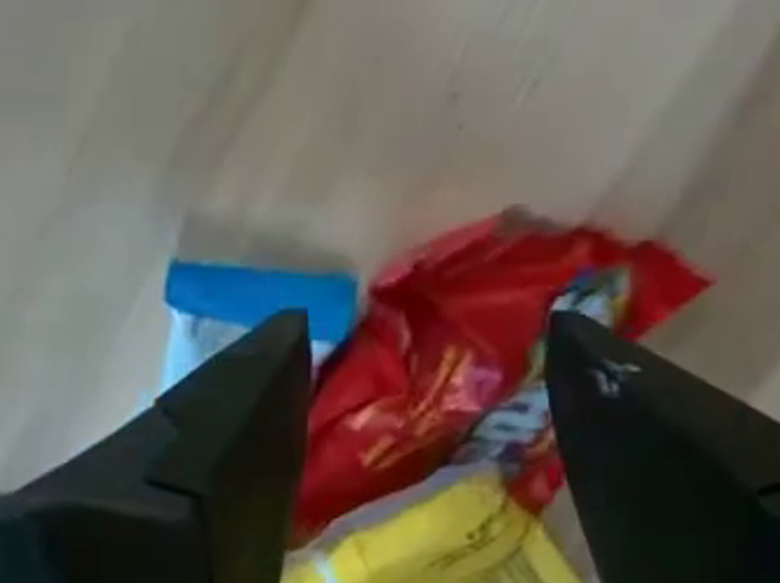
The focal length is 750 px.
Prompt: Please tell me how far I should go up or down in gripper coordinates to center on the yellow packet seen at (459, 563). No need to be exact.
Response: down: 0.07 m

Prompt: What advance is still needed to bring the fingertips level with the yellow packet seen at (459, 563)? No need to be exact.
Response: 0.03 m

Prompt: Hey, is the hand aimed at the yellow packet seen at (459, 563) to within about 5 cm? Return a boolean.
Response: false

